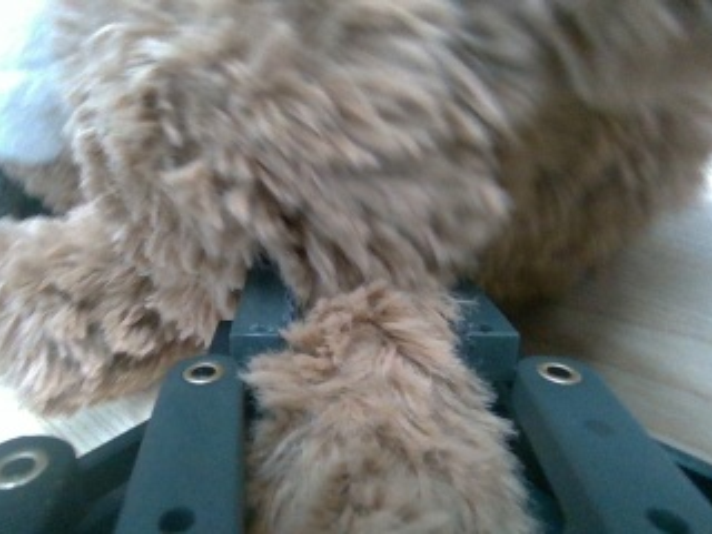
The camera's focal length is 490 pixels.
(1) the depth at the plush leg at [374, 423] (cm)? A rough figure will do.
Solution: Approximately 6 cm.
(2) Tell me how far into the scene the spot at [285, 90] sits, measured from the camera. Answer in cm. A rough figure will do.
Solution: Approximately 7 cm.
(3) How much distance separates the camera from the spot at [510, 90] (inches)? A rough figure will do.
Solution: Approximately 3 in.
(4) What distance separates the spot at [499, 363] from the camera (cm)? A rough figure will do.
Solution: Approximately 8 cm.
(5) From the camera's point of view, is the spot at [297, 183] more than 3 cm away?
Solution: Yes.
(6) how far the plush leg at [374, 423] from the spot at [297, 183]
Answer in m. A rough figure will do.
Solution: Approximately 0.04 m.
